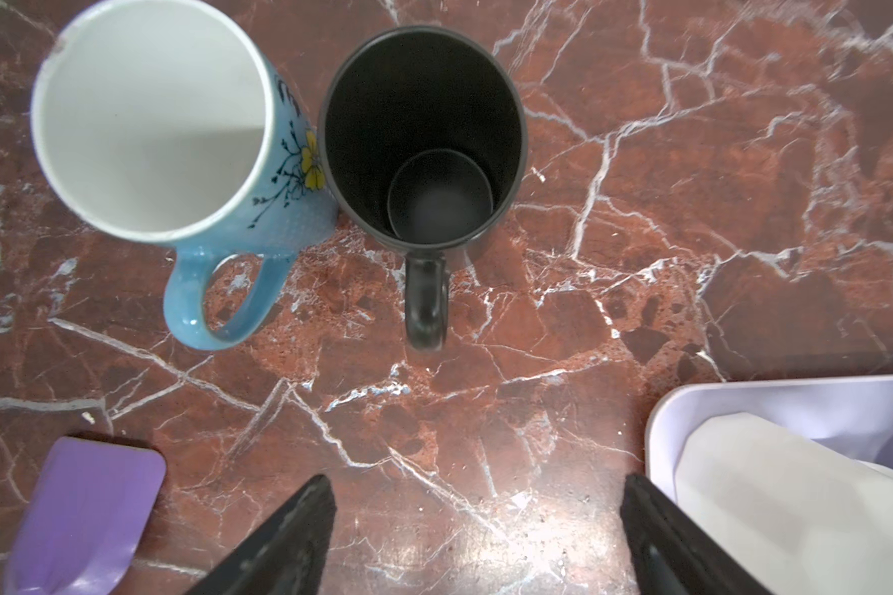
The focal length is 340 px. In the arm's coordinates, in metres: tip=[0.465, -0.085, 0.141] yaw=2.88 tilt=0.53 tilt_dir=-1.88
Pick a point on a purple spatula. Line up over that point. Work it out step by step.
Purple spatula: at (85, 512)
Where the gripper would land: (468, 396)
Gap right in the picture ~ -0.229 m
Gap up in the picture ~ -0.059 m
Picture right, in the arm's axes = (cos(yaw), sin(yaw)) = (cos(2.88), sin(2.88)) = (-0.966, 0.259)
Picture up, in the arm's axes = (-sin(yaw), cos(yaw)) = (-0.259, -0.966)
Move = gap right * picture right + gap up * picture up = -0.229 * (-0.966, 0.259) + (-0.059) * (-0.259, -0.966) = (0.236, -0.002) m
Target = tip + move = (0.465, -0.085) + (0.236, -0.002) = (0.701, -0.087) m
Length of the move = sqrt(0.236**2 + (-0.002)**2) = 0.236 m
Lined up before the move (within 0.02 m)? 0.236 >= 0.02, so no
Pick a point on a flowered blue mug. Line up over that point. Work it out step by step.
Flowered blue mug: at (153, 120)
Where the gripper would land: (468, 396)
Gap right in the picture ~ -0.140 m
Gap up in the picture ~ 0.129 m
Picture right, in the arm's axes = (cos(yaw), sin(yaw)) = (cos(2.88), sin(2.88)) = (-0.966, 0.259)
Picture up, in the arm's axes = (-sin(yaw), cos(yaw)) = (-0.259, -0.966)
Move = gap right * picture right + gap up * picture up = -0.140 * (-0.966, 0.259) + 0.129 * (-0.259, -0.966) = (0.102, -0.161) m
Target = tip + move = (0.465, -0.085) + (0.102, -0.161) = (0.567, -0.246) m
Length of the move = sqrt(0.102**2 + (-0.161)**2) = 0.191 m
Lined up before the move (within 0.02 m)? 0.191 >= 0.02, so no
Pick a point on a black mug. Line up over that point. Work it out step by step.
Black mug: at (422, 136)
Where the gripper would land: (468, 396)
Gap right in the picture ~ -0.028 m
Gap up in the picture ~ 0.148 m
Picture right, in the arm's axes = (cos(yaw), sin(yaw)) = (cos(2.88), sin(2.88)) = (-0.966, 0.259)
Picture up, in the arm's axes = (-sin(yaw), cos(yaw)) = (-0.259, -0.966)
Move = gap right * picture right + gap up * picture up = -0.028 * (-0.966, 0.259) + 0.148 * (-0.259, -0.966) = (-0.011, -0.150) m
Target = tip + move = (0.465, -0.085) + (-0.011, -0.150) = (0.454, -0.235) m
Length of the move = sqrt((-0.011)**2 + (-0.150)**2) = 0.150 m
Lined up before the move (within 0.02 m)? 0.150 >= 0.02, so no
